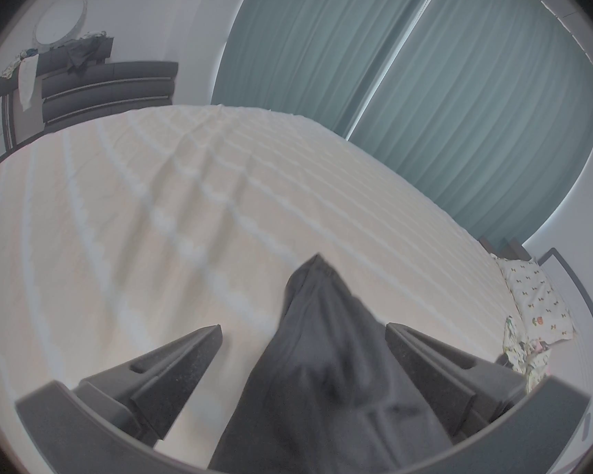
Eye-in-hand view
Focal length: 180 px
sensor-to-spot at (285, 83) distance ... 1.240 metres.
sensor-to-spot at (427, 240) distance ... 0.415 metres.
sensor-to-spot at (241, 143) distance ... 0.357 metres.
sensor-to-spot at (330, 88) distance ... 1.123 metres.
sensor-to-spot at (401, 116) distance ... 1.008 metres.
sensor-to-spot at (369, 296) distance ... 0.198 metres.
